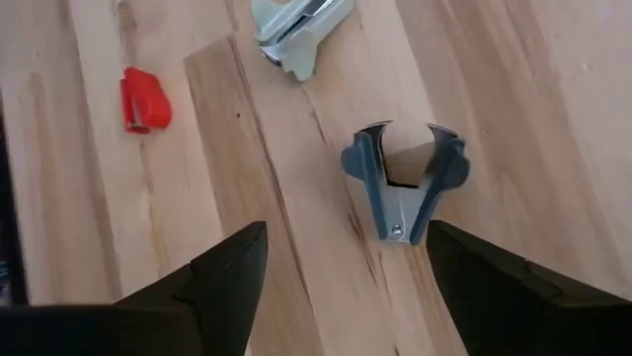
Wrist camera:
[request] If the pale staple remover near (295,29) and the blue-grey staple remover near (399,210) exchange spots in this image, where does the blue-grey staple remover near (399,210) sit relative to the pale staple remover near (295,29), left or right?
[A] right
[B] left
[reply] [B] left
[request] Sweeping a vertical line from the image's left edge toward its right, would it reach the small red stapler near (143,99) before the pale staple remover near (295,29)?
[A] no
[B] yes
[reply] [B] yes
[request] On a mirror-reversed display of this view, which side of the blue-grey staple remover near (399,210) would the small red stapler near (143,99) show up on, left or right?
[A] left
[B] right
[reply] [B] right
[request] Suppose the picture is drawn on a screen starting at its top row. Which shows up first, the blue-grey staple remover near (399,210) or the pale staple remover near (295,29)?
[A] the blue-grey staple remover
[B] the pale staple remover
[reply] [B] the pale staple remover
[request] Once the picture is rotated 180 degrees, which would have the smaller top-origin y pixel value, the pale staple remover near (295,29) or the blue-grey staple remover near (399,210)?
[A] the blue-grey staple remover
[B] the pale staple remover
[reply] [A] the blue-grey staple remover
